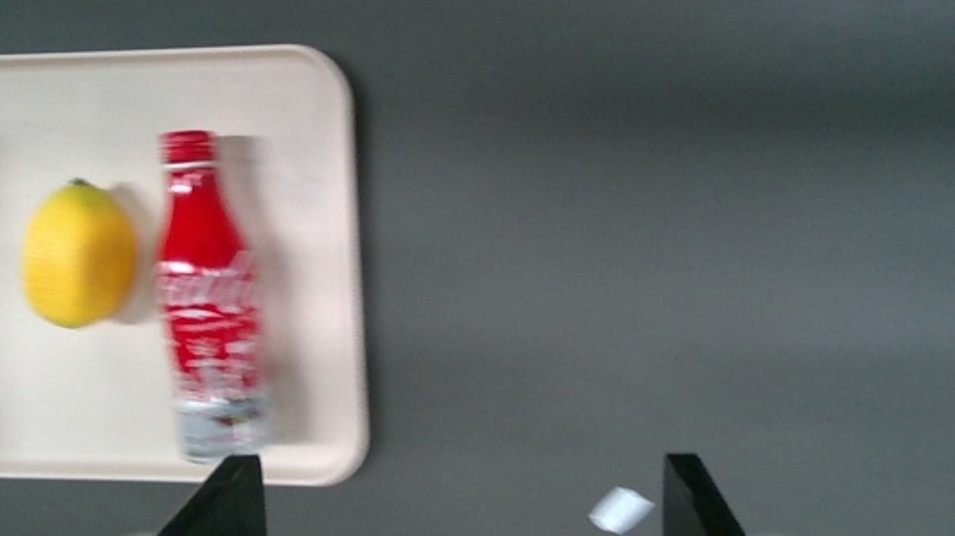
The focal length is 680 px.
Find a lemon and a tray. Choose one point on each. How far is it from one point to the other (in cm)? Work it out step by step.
Lemon: at (80, 245), depth: about 37.9 cm
Tray: at (29, 399), depth: about 43.8 cm
Offset in the image plane: about 12.3 cm
Depth offset = 43.8 - 37.9 = 5.9 cm
Total distance = sqrt(offset in the image plane^2 + depth offset^2) = sqrt(12.3^2 + 5.9^2) = 13.6 cm
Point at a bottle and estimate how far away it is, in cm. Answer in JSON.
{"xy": [205, 267], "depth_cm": 37.4}
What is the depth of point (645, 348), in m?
0.409
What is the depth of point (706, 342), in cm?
40.6
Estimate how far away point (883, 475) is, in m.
0.407
